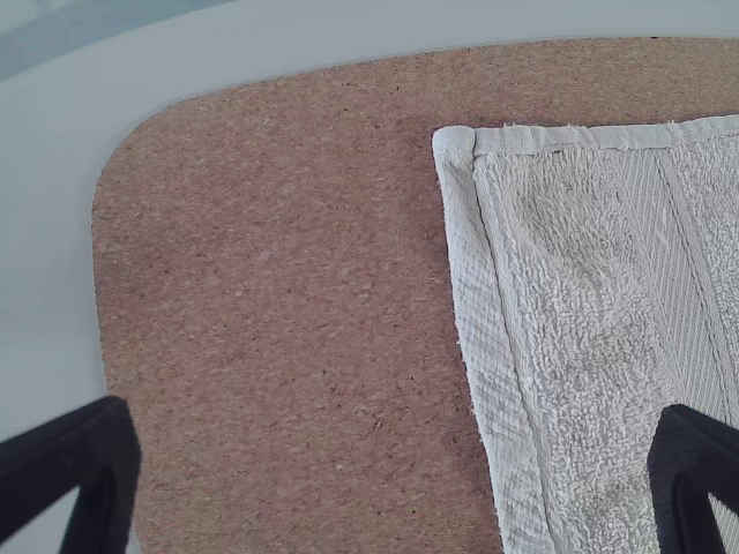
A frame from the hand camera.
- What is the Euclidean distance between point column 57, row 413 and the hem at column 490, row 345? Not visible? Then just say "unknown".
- Approx. 13.6 centimeters.
